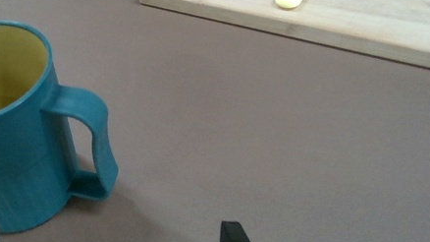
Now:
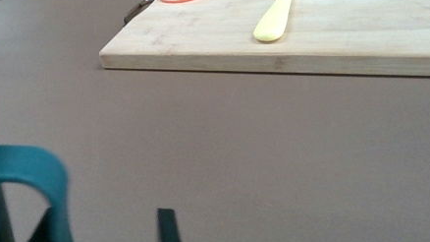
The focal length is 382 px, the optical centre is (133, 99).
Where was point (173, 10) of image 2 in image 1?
out of view
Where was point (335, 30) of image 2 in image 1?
[343, 8]
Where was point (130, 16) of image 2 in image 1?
out of view
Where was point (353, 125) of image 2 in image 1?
[334, 91]
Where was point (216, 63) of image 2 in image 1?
[238, 18]
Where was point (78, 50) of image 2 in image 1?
out of view
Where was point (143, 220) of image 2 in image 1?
[166, 135]
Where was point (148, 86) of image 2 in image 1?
[178, 27]
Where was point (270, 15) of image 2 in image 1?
out of view
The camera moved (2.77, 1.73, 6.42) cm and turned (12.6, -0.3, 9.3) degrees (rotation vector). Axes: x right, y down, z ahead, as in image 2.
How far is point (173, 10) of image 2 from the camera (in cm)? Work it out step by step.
In image 1: out of view, so can't triangulate
Depth by eye ~ 39.6 cm
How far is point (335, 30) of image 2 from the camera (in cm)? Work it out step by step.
In image 1: (343, 8)
Lens distortion: small
Corrected for the turn = (343, 8) rotated by (-12.6, 0.3, -9.3) degrees = (328, 62)
Shift in y = 62 - 30 = 32 px
Pixels from centre = 62 - 99 = -37 px
Depth = (focal length * move down - pixels from centre * move ahead) / shift = (382 * 1.73 - (-37) * 6.42) / 32 = (660.86 - (-237.54)) / 32 = 898.4 / 32 = 28.1 cm
